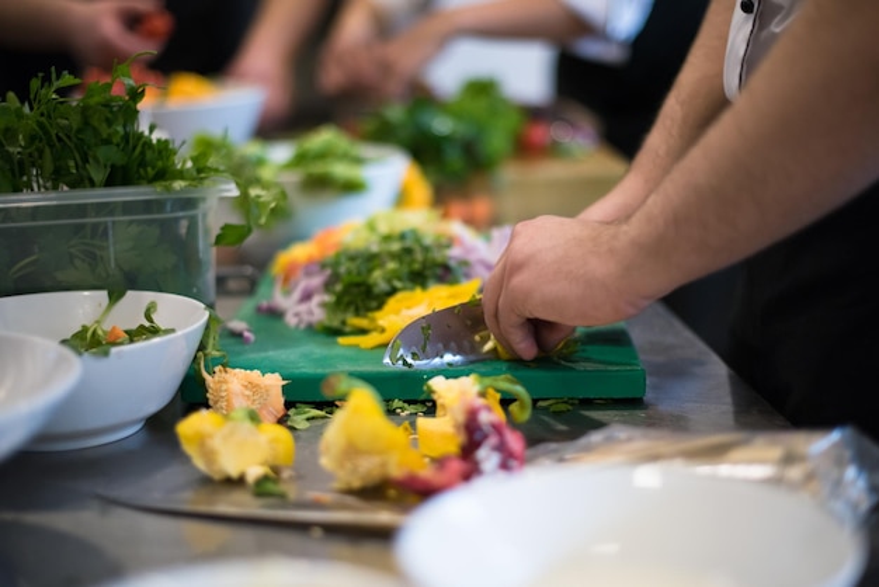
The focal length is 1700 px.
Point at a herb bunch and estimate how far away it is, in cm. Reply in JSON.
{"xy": [452, 131], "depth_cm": 211.6}
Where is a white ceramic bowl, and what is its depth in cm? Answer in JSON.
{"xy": [325, 201], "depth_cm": 172.6}
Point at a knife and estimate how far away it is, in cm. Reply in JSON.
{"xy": [247, 504], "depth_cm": 100.3}
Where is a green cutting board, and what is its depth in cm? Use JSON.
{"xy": [325, 355], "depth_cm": 123.8}
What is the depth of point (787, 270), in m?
1.32
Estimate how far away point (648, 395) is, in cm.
119.4
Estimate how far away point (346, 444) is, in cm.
98.4
